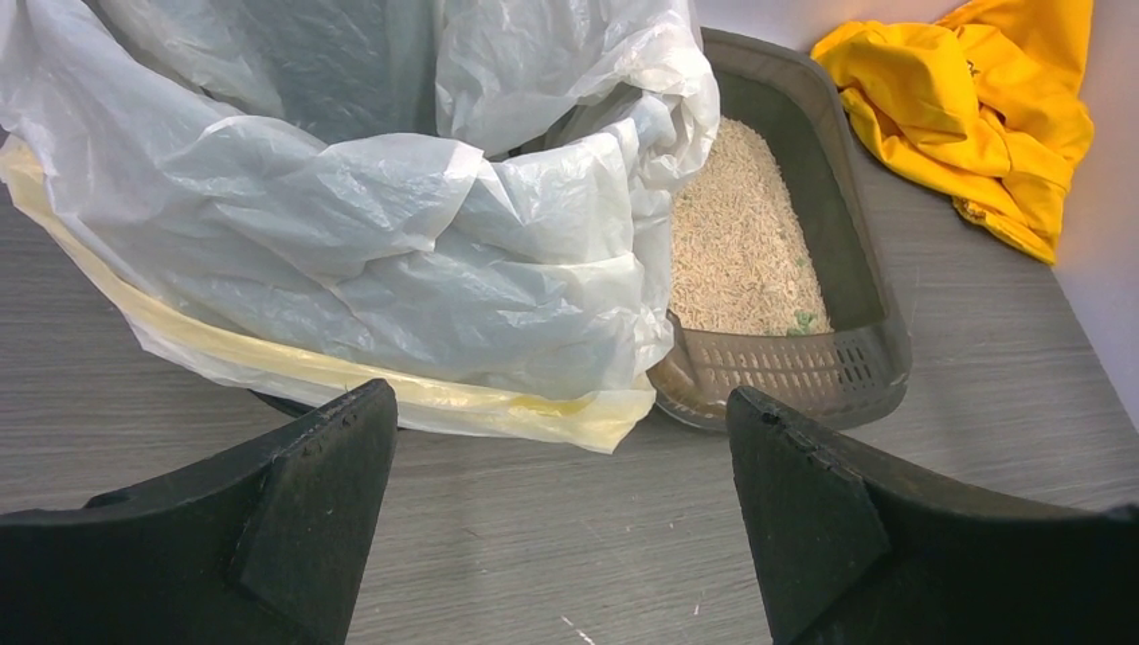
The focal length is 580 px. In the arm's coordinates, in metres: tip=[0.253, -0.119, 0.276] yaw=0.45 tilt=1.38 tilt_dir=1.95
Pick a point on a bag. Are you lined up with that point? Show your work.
Bag: at (310, 265)
Spot straight below the gripper: (432, 539)
Error right in the image ~ -0.070 m
Error up in the image ~ 0.044 m
Image right, in the arm's axes = (cos(yaw), sin(yaw)) = (cos(0.45), sin(0.45)) = (0.900, 0.435)
Image up, in the arm's axes = (-sin(yaw), cos(yaw)) = (-0.435, 0.900)
Move = error right * image right + error up * image up = -0.070 * (0.900, 0.435) + 0.044 * (-0.435, 0.900) = (-0.082, 0.009) m
Goal = tip + move = (0.253, -0.119) + (-0.082, 0.009) = (0.171, -0.110) m
Distance to move = sqrt((-0.082)**2 + 0.009**2) = 0.082 m
Lined up (within 0.02 m)? 0.082 >= 0.02, so no
